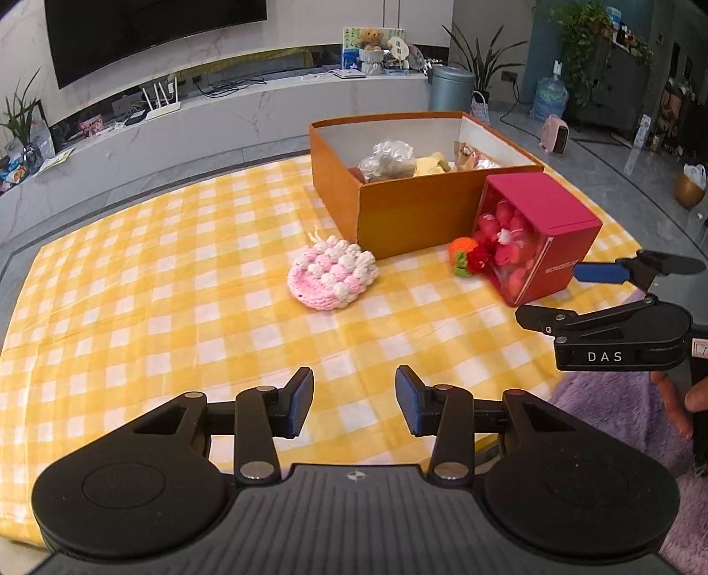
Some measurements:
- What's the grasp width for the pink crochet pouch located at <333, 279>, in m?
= 0.091
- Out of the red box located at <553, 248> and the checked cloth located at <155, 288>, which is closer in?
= red box
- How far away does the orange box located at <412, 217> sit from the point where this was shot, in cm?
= 37.4
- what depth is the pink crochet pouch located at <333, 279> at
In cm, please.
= 35.1
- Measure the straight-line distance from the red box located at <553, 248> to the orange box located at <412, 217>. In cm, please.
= 16.6
